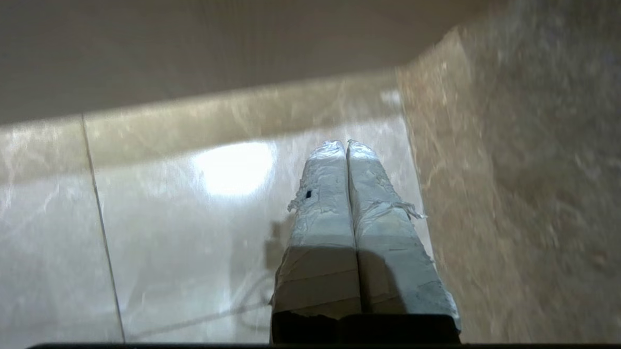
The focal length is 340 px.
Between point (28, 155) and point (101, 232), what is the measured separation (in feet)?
0.54

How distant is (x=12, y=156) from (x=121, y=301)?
0.938 feet

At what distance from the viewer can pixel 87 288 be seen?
54.9 cm

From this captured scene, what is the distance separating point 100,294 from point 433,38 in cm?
64.6

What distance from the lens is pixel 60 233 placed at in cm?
54.6

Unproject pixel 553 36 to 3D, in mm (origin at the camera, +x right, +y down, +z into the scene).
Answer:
(232, -132, 317)

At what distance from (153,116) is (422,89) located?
453 mm

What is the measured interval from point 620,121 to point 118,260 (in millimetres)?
663

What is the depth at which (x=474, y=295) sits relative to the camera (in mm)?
542

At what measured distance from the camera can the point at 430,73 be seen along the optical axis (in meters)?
0.53

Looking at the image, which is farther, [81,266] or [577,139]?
[81,266]

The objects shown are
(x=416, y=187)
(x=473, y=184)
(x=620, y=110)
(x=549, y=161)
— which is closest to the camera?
(x=620, y=110)

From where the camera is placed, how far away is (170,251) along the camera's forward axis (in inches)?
22.50

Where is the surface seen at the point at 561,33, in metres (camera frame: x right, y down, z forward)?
(0.233, -0.131, 0.309)

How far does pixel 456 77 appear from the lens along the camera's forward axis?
47.1 cm

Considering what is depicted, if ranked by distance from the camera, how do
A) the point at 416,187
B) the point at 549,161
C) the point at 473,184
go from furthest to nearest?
the point at 416,187 > the point at 473,184 > the point at 549,161

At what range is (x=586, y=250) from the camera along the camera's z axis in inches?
13.08

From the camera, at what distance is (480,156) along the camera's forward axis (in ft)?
1.50

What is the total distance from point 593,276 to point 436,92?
0.31 meters

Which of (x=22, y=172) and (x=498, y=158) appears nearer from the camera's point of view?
(x=498, y=158)

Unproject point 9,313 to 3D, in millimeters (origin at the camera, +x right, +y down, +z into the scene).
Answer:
(-465, 215, 530)

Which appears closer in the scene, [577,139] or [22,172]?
[577,139]

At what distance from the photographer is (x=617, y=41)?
266 mm
